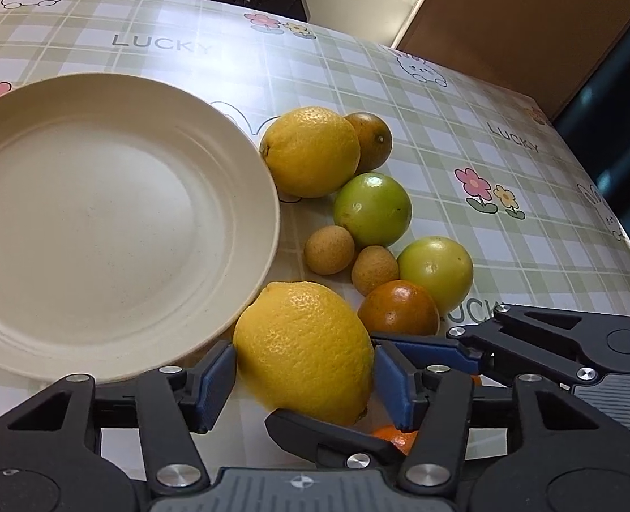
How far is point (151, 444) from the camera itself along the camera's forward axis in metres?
0.066

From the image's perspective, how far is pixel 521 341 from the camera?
152mm

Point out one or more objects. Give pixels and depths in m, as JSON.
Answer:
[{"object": "dark orange", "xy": [399, 310], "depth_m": 0.196}, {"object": "cream plate", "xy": [85, 231], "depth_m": 0.191}, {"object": "brownish orange", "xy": [371, 140], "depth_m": 0.274}, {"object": "checked green tablecloth", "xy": [176, 33], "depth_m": 0.332}]

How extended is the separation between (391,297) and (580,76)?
0.660 m

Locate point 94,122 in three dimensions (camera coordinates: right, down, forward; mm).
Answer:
(-135, -82, 224)

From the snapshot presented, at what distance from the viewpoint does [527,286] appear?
0.307 m

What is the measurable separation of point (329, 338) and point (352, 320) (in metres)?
0.015

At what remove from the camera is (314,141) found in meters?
0.228

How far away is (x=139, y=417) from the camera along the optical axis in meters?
0.075

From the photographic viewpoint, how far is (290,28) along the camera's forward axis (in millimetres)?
417

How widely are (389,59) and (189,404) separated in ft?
1.546

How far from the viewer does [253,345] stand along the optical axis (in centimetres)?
15.0

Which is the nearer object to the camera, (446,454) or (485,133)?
(446,454)

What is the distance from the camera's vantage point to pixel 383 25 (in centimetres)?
115.3

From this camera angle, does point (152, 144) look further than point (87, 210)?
Yes

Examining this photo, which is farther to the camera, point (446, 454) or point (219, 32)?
point (219, 32)

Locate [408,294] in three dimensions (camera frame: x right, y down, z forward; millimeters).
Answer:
(45, 19, 201)

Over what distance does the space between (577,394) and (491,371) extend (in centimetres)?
4.3
